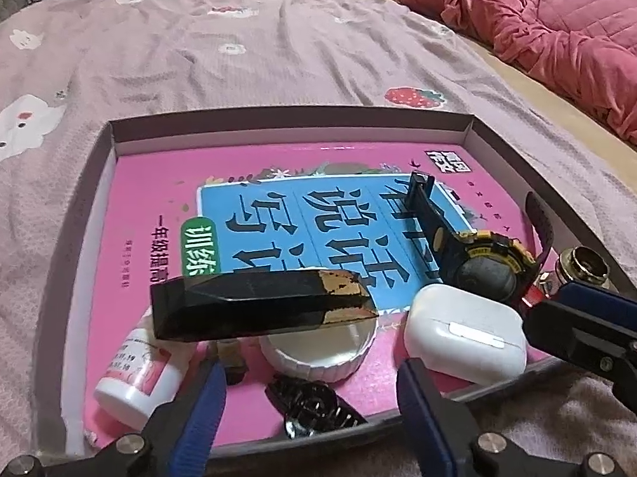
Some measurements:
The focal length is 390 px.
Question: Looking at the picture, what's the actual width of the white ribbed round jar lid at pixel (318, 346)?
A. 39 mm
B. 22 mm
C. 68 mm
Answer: B.

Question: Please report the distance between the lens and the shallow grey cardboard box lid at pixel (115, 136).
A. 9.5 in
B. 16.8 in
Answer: A.

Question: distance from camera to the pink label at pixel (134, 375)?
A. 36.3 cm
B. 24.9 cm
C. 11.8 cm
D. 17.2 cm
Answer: C.

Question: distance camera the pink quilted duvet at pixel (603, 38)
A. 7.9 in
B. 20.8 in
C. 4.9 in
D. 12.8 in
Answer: B.

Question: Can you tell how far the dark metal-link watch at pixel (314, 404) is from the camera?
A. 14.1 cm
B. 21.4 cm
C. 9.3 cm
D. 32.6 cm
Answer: A.

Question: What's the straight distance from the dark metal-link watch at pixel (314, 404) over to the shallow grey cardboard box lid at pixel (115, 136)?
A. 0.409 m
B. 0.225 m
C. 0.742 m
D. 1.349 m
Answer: B.

